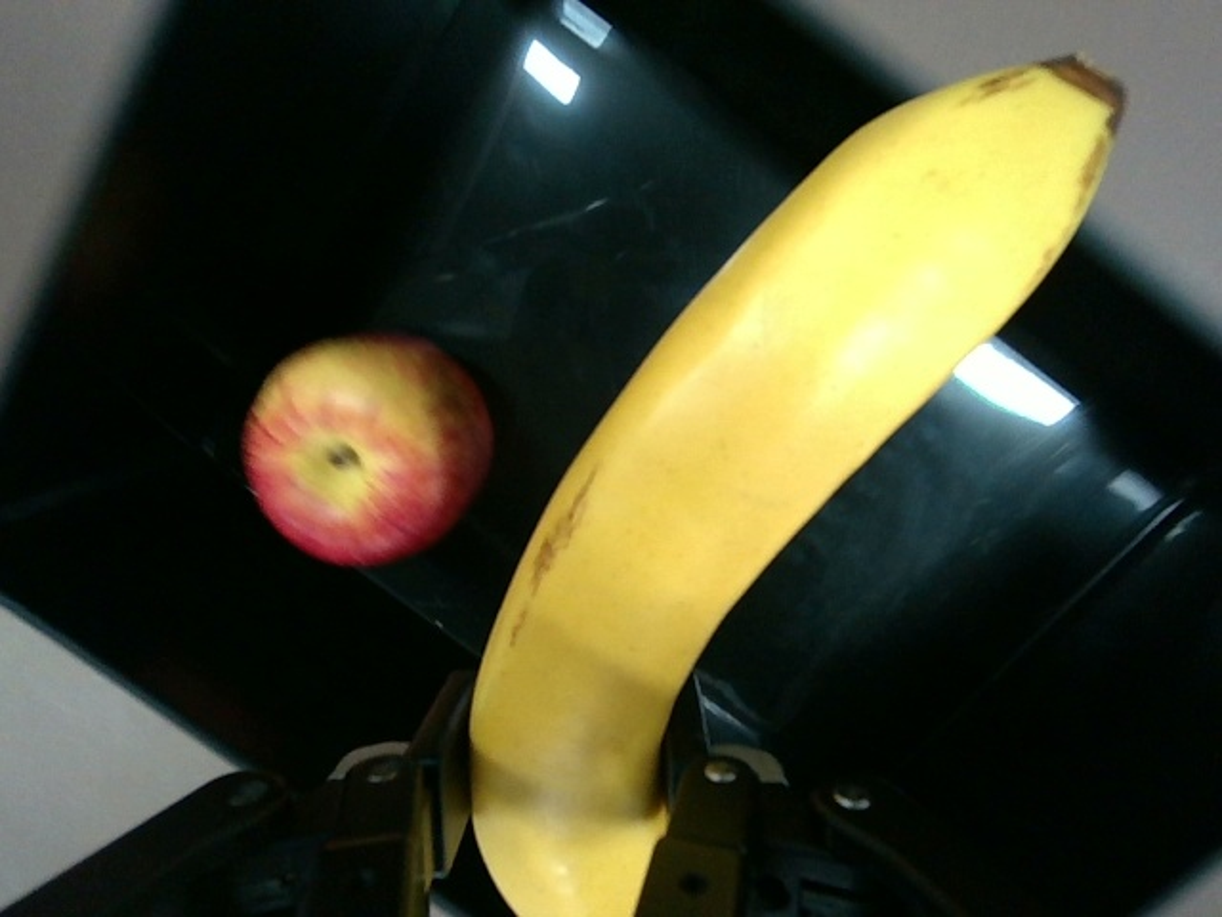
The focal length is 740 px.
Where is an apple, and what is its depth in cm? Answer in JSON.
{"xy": [367, 434], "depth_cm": 20.9}
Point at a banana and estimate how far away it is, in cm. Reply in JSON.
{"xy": [892, 262], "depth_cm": 9.9}
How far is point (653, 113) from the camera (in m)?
0.24
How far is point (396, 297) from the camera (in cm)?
26.9
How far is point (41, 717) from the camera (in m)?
0.34
